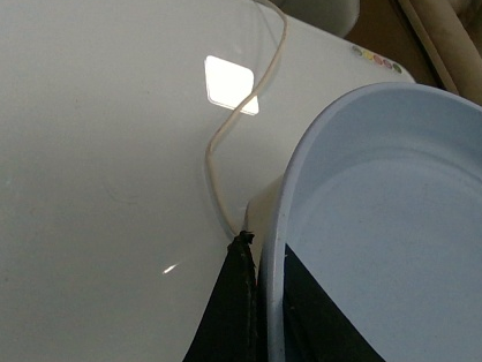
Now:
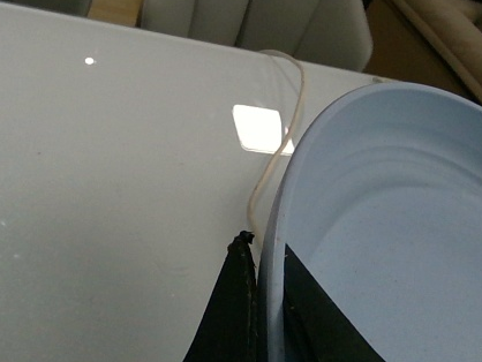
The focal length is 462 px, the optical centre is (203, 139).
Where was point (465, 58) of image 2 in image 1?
[441, 46]
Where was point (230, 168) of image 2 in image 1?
[195, 107]
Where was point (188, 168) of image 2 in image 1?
[153, 99]
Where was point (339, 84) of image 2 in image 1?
[319, 46]
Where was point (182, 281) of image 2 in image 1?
[129, 209]
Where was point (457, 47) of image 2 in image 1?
[436, 35]
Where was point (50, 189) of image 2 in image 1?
[4, 93]
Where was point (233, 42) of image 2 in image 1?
out of view
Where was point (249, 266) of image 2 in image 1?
on the gripper
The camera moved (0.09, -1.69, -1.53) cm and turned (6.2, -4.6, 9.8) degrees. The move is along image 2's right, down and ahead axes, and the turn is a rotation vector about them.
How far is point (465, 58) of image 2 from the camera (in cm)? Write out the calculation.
Same point in image 1: (441, 46)
Lens distortion: small
Without the rotation = (441, 46) rotated by (-6.2, 4.6, -9.8) degrees = (468, 51)
Disparity in y = 51 − 58 = -7 px, too small to triangulate
Depth ≈ 134.8 cm
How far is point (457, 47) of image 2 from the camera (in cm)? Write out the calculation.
Same point in image 1: (436, 35)
Lens distortion: small
Without the rotation = (436, 35) rotated by (-6.2, 4.6, -9.8) degrees = (461, 41)
Disparity in y = 41 − 47 = -6 px, too small to triangulate
Depth ≈ 137.7 cm
